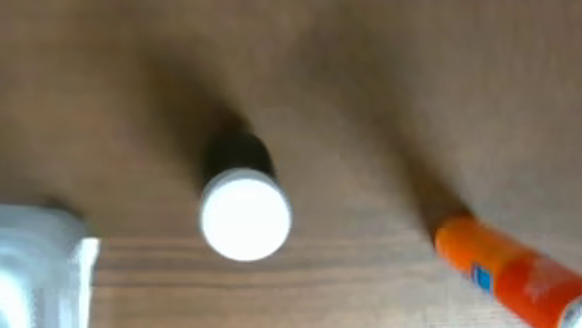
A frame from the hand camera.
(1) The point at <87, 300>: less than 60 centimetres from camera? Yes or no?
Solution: Yes.
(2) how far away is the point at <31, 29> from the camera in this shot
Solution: 29.8 centimetres.
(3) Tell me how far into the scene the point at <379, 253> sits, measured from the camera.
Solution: 33.7 centimetres.
